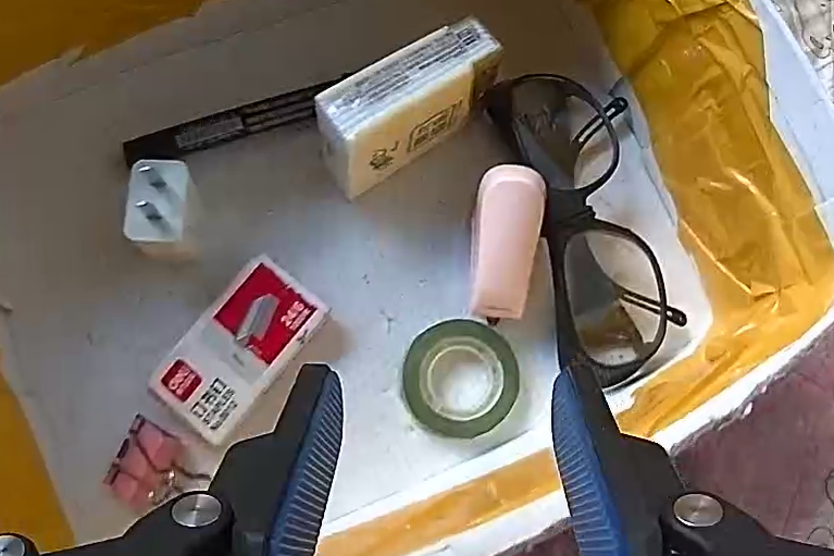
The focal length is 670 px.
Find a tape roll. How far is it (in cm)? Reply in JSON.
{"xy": [459, 368], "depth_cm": 26.8}
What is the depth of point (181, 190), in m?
0.228
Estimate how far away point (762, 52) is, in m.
0.217
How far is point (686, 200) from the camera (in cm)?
28.7
